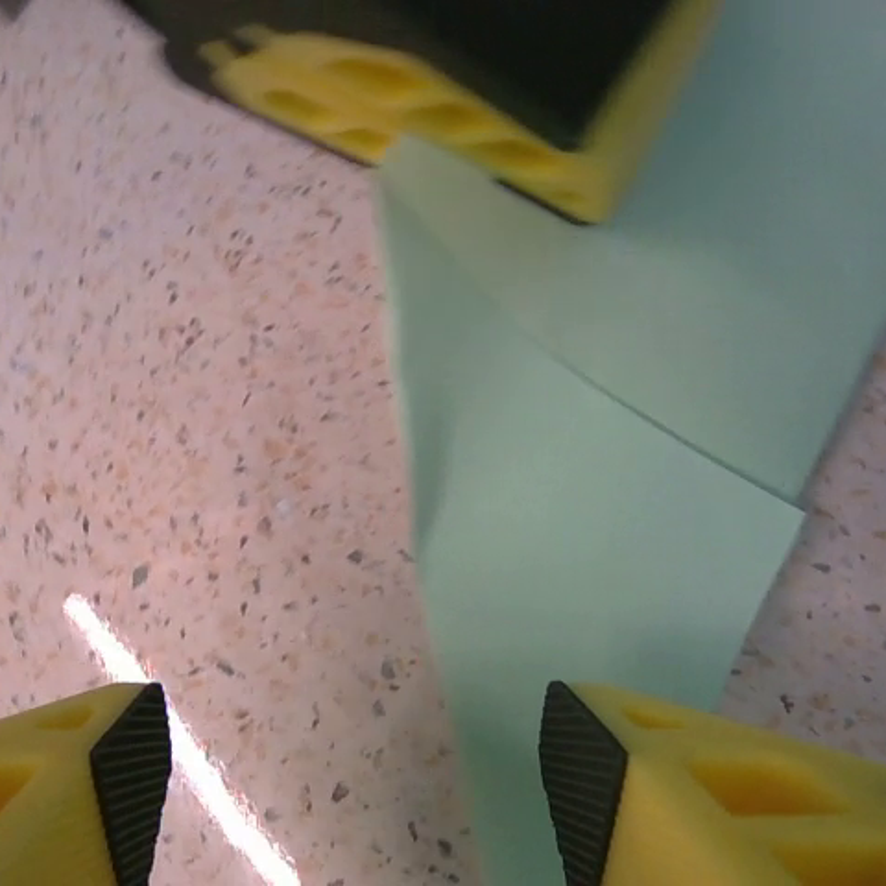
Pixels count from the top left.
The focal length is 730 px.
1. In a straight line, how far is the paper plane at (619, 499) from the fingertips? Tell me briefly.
That's about 3.0 in.
